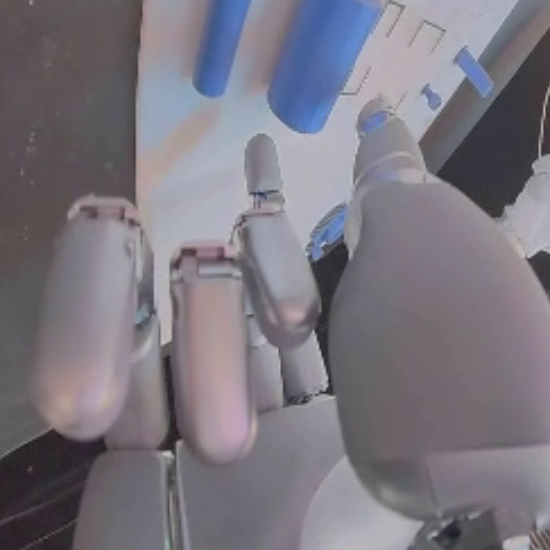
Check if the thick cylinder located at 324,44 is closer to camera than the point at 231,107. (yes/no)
yes
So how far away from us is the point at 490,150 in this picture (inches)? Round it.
25 in
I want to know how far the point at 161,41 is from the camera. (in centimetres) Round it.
10 cm
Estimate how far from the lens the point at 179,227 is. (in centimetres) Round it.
20 cm
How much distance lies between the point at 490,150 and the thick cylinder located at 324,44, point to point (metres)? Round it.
0.77 m
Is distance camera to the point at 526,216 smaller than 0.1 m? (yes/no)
no
